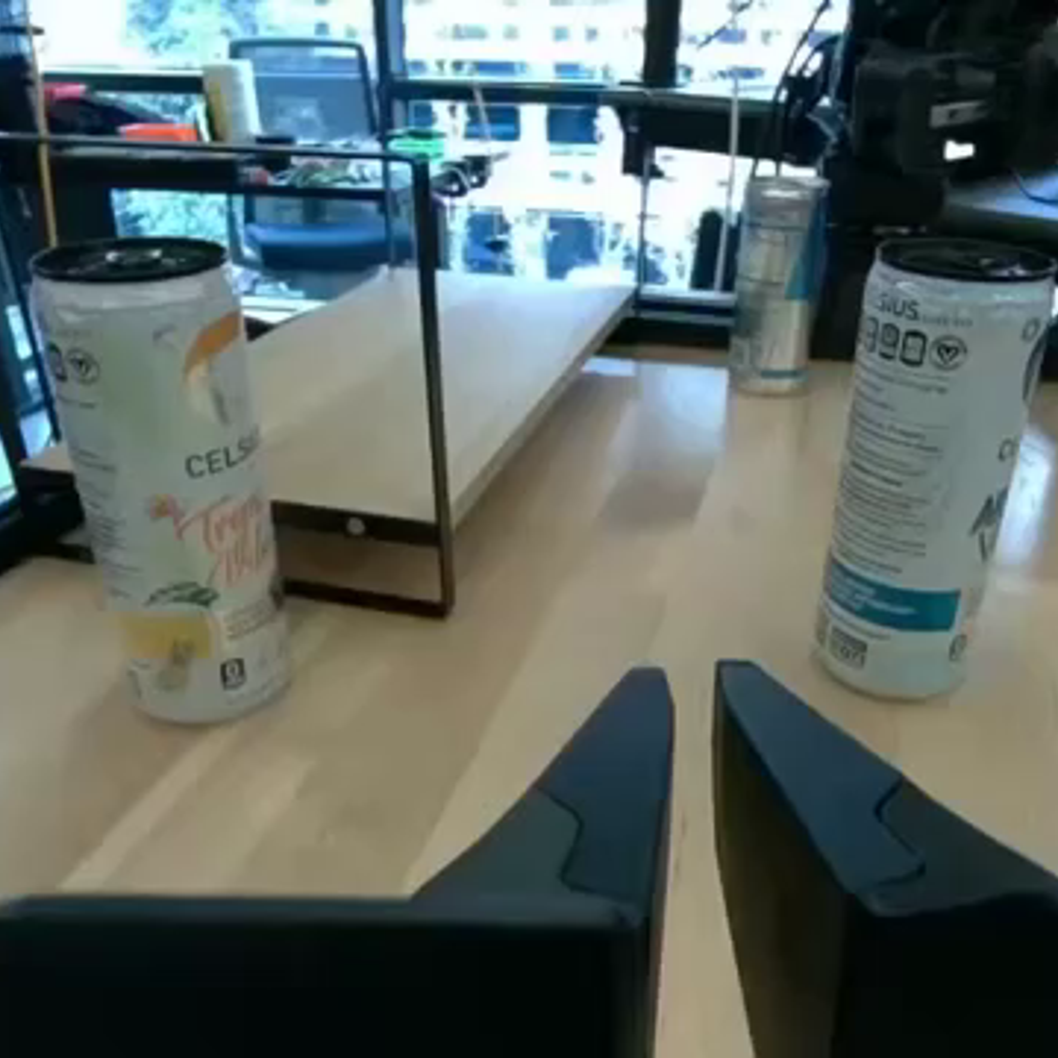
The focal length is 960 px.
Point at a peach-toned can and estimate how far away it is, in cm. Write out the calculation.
Pixel: (177, 486)
Edges: (82, 498), (259, 456)
Size in pixels = √((259 - 82)² + (498 - 456)²) = 182 px
True size ≈ 5.3 cm
Depth = focal length · true size / size in pixels = 960 · 5.3 / 182 = 28.0 cm
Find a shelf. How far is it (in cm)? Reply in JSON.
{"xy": [427, 368], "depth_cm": 34.1}
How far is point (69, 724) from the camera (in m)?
0.33
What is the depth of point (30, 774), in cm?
30.4
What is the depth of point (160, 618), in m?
0.30
